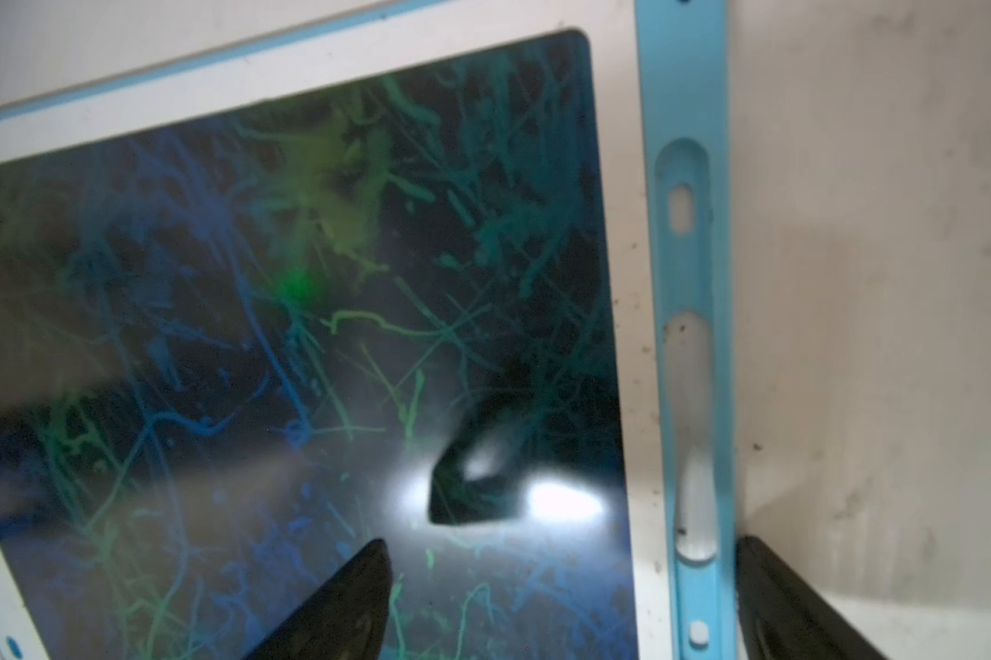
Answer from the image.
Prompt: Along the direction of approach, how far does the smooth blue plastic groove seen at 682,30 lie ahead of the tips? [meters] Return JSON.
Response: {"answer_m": 0.027}

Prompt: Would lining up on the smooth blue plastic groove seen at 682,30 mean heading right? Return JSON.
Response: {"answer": true}

